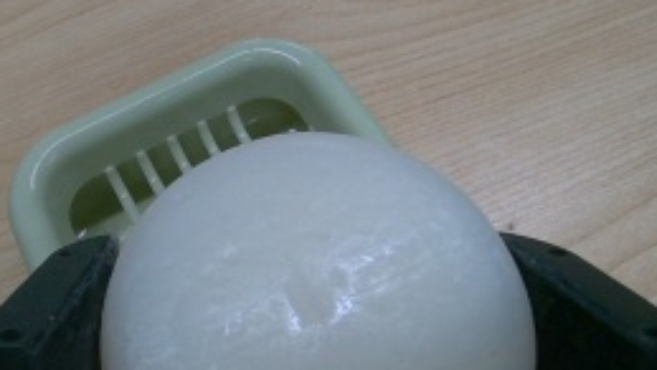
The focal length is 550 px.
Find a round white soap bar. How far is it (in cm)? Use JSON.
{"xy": [320, 348], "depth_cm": 6.9}
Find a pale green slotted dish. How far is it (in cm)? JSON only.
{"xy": [265, 89], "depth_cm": 14.2}
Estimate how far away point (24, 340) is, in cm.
6.6
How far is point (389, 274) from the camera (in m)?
0.07
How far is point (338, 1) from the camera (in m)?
0.18
